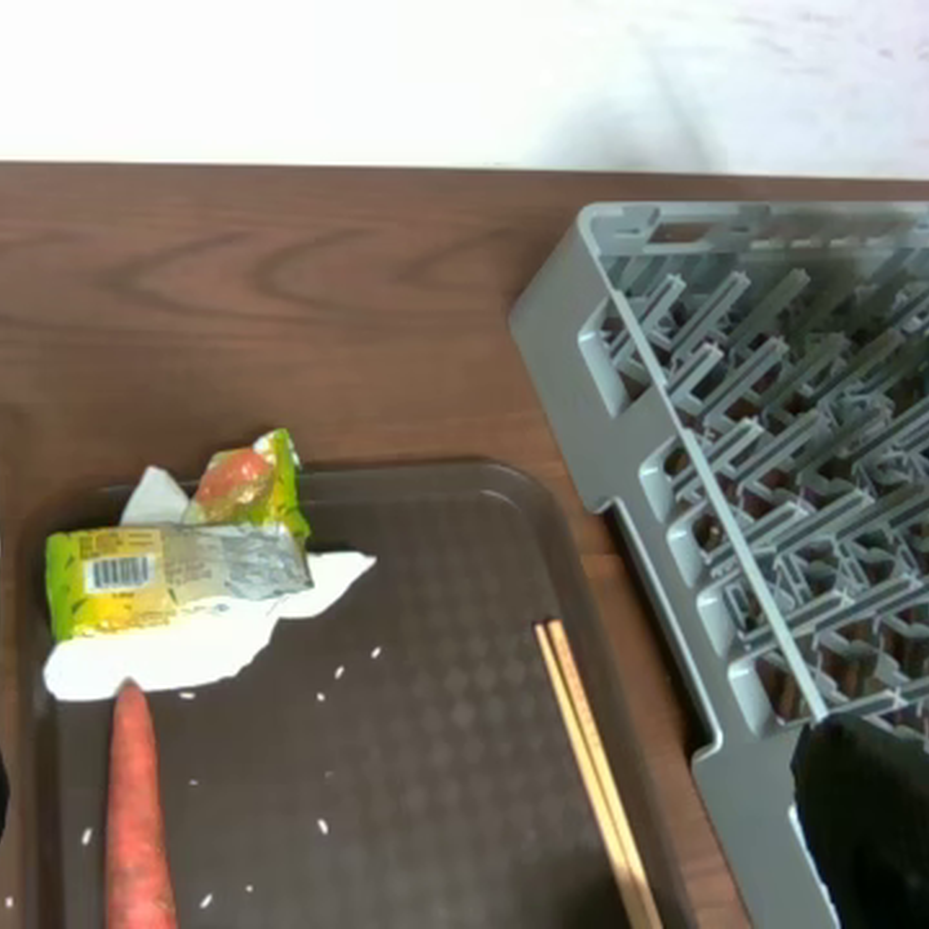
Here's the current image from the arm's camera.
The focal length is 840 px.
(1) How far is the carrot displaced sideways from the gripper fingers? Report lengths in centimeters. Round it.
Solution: left by 11
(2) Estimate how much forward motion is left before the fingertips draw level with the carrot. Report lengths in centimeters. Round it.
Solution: 17
